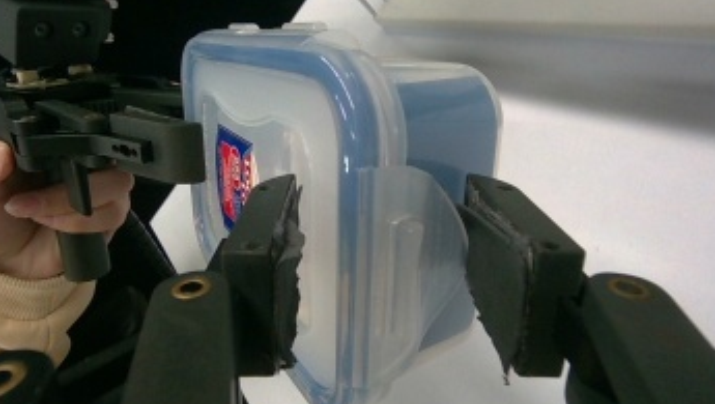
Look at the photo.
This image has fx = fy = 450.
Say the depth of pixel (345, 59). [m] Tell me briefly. Roughly 0.084 m from the viewpoint.
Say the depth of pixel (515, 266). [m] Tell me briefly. Roughly 0.076 m from the viewpoint.
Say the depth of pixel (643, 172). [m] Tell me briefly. Roughly 0.203 m from the viewpoint.
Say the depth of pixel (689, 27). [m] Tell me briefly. Roughly 0.208 m from the viewpoint.
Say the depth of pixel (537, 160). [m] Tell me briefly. Roughly 0.239 m from the viewpoint.
